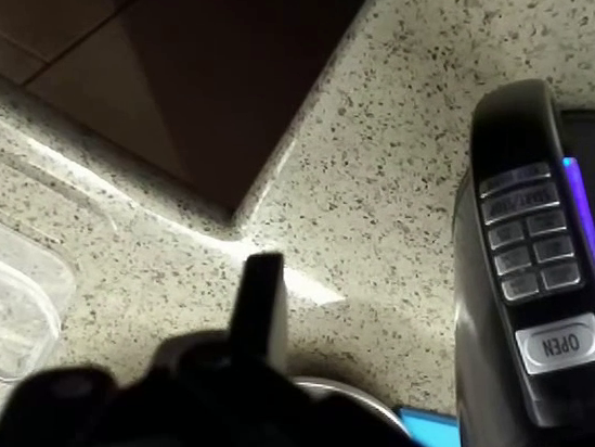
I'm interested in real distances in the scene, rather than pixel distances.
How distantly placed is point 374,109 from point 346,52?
4.0 centimetres

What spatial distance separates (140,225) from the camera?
582 mm

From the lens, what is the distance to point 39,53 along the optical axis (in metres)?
0.66

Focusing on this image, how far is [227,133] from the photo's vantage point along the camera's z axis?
0.71 m

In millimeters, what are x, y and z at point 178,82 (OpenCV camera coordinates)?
(-108, -128, 732)

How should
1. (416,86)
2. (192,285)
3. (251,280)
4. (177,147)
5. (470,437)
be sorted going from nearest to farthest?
(251,280)
(470,437)
(416,86)
(192,285)
(177,147)

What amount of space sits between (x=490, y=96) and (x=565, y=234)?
0.348 feet

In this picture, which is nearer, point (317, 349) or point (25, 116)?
point (25, 116)

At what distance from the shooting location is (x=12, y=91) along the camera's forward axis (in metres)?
0.57

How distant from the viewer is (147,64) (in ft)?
2.39

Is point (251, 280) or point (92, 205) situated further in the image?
point (92, 205)

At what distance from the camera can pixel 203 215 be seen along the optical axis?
57.0 centimetres

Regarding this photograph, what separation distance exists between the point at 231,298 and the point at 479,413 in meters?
0.29

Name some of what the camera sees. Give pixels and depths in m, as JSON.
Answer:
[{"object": "OPEN button", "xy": [563, 344], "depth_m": 0.283}]

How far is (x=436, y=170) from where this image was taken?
51.1cm

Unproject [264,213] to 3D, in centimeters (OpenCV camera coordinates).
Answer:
(-2.2, -0.7, 55.5)

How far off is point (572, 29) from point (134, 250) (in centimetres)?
34.1

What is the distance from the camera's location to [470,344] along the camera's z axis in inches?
14.87
